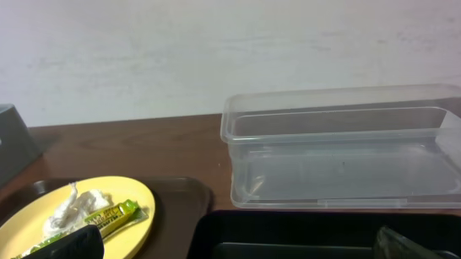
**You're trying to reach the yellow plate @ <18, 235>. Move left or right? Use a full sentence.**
For alignment with the yellow plate @ <18, 235>, the direction of travel is left.

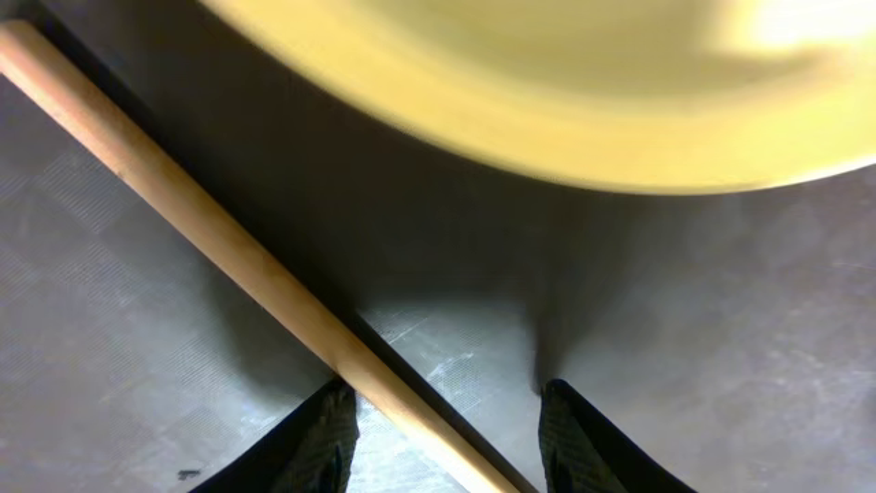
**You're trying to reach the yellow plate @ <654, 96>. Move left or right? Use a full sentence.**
For alignment with the yellow plate @ <654, 96>, the direction of travel is right.

